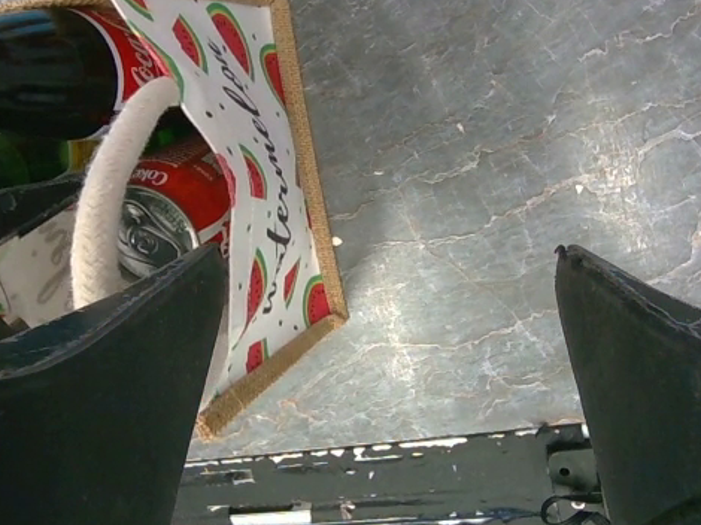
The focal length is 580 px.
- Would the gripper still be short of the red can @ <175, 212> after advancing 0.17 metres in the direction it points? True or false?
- False
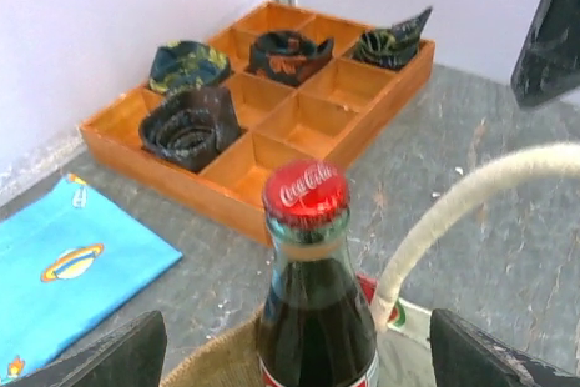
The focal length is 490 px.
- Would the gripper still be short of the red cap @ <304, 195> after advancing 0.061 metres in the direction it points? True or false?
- False
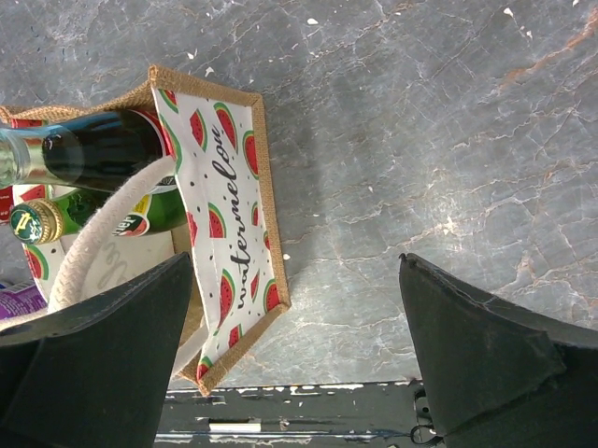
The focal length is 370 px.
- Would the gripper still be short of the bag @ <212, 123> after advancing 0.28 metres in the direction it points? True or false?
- False
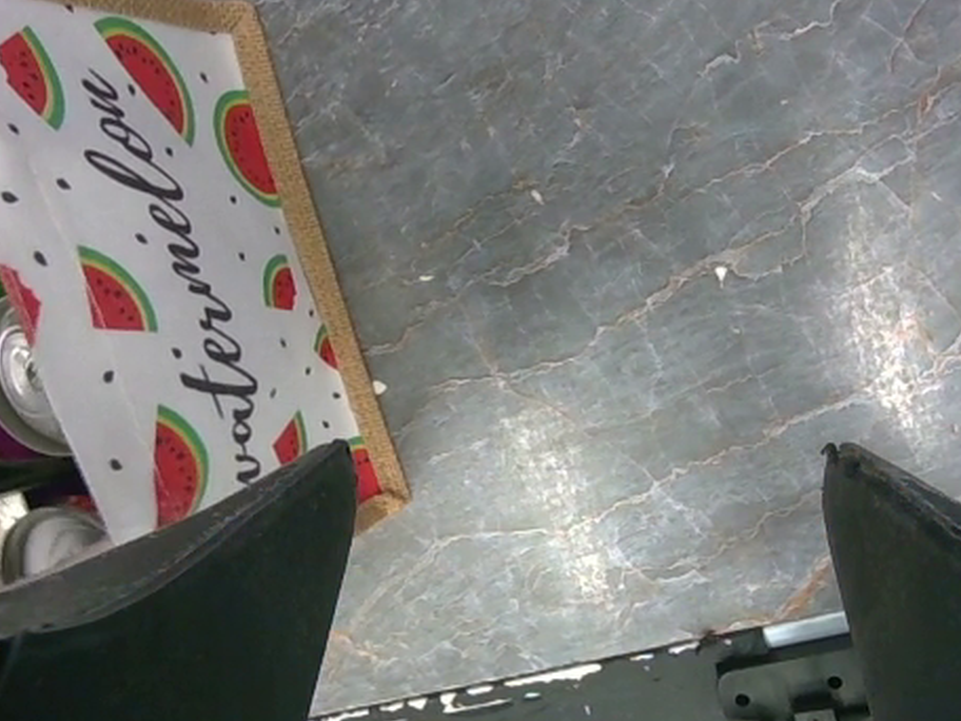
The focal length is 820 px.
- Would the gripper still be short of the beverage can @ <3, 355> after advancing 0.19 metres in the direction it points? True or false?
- False
